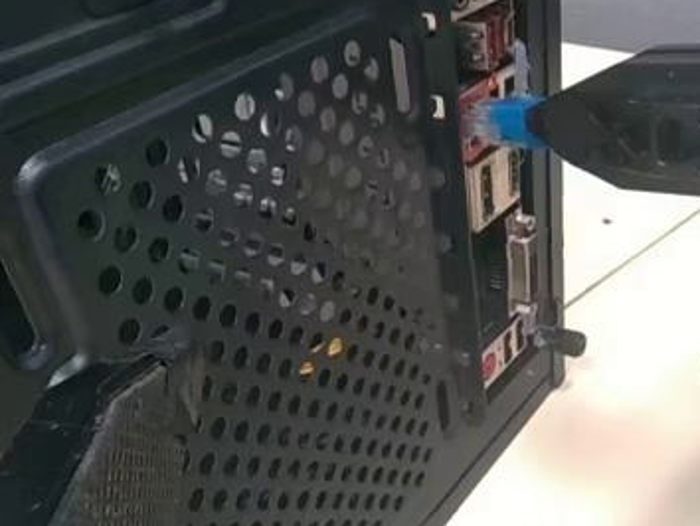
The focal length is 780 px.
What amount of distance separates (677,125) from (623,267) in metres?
0.226

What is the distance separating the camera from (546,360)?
0.289 m

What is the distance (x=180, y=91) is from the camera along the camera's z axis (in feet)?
0.451

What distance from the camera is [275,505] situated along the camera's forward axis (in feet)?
0.585

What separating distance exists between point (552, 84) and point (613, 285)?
0.483 feet

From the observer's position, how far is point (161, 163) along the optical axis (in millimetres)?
138

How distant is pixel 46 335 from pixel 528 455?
192 mm

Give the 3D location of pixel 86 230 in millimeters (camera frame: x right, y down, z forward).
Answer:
(-43, -5, 131)

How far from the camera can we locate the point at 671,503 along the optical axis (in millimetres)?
244

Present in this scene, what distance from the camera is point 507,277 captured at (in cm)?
25.1

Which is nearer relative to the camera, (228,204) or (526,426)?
(228,204)

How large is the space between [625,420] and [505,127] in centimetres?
13.5

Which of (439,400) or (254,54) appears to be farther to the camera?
(439,400)

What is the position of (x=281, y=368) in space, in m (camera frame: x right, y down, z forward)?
(-0.015, 0.024, 0.174)

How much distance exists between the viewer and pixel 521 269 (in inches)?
9.81

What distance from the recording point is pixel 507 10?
213 mm

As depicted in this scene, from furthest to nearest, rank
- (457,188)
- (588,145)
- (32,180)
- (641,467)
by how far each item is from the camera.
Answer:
(641,467) → (457,188) → (588,145) → (32,180)

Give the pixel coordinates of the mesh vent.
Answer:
[299,271]
